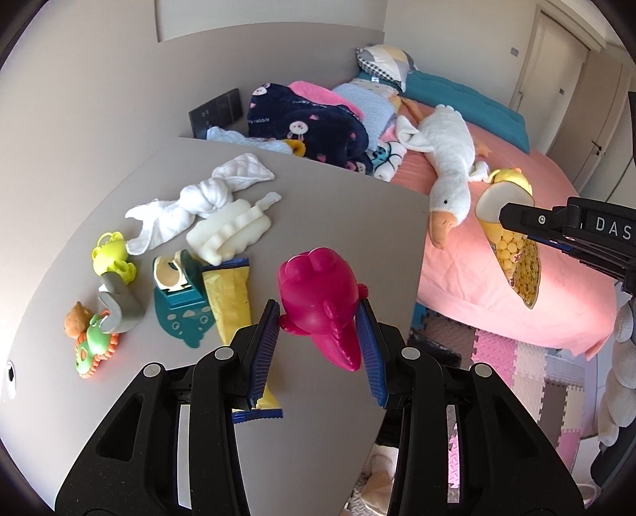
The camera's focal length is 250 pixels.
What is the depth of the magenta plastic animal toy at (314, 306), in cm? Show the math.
Real size ≈ 3.2 cm
Endpoints: (282, 303), (355, 311)
Apparent size = √((355 - 282)² + (311 - 303)²) = 73 px
Depth = focal length × real size / apparent size = 250 × 3.2 / 73 = 11.0 cm
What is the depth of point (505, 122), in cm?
122.4
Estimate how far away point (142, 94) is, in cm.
28.0
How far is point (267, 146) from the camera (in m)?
0.430
